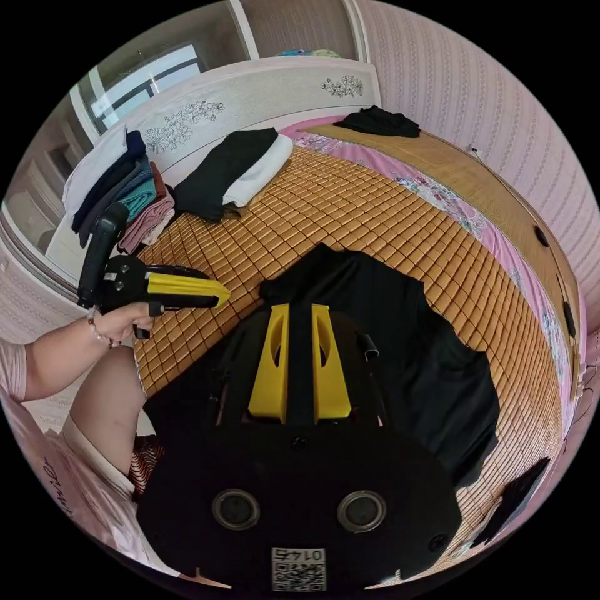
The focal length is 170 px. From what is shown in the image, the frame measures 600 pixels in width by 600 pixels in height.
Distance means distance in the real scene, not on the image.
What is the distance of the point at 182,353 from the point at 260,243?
0.939 ft

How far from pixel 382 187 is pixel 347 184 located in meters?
0.11

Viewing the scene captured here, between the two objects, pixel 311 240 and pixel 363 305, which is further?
pixel 311 240

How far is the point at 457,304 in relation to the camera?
0.26 meters

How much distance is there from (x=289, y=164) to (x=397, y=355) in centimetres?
69.1

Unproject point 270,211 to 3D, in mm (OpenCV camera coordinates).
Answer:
(-76, -243, 413)

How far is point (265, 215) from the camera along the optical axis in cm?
40.8

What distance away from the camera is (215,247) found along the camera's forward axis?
387mm

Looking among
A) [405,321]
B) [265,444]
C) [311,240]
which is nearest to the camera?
[265,444]

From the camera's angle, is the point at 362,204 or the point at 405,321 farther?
the point at 362,204

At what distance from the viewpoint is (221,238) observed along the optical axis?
398 millimetres

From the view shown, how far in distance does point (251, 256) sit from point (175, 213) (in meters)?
0.41

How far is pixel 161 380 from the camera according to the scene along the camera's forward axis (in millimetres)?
274

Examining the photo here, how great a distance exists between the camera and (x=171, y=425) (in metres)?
0.23

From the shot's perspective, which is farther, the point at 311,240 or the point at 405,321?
the point at 311,240

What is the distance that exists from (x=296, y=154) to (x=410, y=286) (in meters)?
0.70

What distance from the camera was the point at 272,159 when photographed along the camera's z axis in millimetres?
370

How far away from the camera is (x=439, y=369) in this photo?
223mm

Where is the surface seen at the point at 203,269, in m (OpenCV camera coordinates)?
(-0.226, -0.085, 0.366)

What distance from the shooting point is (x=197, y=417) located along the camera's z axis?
0.772 ft

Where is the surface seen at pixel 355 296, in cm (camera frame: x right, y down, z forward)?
(9.5, -1.5, 29.2)

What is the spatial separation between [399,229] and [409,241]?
0.04 meters

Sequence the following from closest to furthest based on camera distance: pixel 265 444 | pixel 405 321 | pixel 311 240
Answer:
1. pixel 265 444
2. pixel 405 321
3. pixel 311 240
